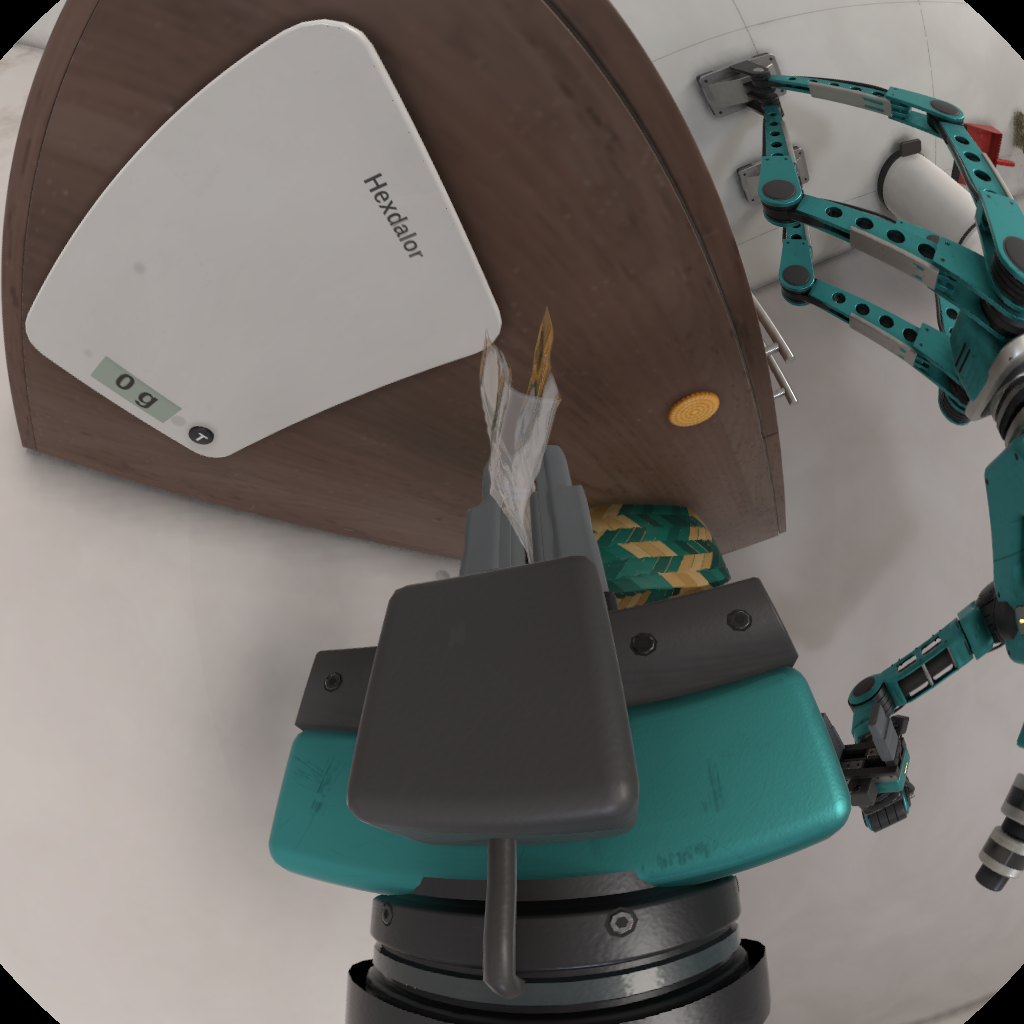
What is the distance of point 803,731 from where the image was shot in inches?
1.70

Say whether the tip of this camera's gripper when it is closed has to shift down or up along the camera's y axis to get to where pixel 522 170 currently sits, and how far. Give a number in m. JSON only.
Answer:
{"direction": "up", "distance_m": 0.121}

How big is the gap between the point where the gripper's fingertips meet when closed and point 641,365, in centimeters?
14.1

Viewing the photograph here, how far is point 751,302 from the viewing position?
0.194m

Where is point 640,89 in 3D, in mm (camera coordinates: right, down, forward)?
(47, -155, 88)

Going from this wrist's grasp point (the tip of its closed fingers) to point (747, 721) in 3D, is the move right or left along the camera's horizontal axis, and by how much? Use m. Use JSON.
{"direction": "right", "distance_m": 0.027}

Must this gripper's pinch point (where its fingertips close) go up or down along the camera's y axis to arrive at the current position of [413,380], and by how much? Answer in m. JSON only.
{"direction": "up", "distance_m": 0.066}

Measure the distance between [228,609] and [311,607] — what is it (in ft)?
0.301

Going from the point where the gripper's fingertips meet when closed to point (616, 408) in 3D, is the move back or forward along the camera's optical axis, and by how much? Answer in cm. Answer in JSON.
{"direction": "forward", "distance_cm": 12.8}

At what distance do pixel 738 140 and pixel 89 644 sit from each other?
1.365 metres

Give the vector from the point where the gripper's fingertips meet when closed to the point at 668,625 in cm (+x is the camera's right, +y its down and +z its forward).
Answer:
(2.0, 3.2, -9.1)

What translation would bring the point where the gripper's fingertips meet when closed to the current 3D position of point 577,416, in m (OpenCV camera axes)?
(0.040, -0.057, 0.132)

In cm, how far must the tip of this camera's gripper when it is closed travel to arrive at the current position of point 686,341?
15.3

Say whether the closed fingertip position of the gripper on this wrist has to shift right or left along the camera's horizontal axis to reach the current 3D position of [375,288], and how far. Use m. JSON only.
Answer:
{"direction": "left", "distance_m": 0.064}

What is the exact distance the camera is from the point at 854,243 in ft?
1.116

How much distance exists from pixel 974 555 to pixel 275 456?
1331 mm

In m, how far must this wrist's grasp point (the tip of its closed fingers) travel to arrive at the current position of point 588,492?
0.272

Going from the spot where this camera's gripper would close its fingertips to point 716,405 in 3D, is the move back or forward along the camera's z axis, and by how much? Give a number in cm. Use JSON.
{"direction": "forward", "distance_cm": 12.7}

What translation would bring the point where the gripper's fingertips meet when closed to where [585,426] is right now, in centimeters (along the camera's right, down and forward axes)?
(4.9, -5.3, 14.6)

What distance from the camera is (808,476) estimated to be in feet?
2.861
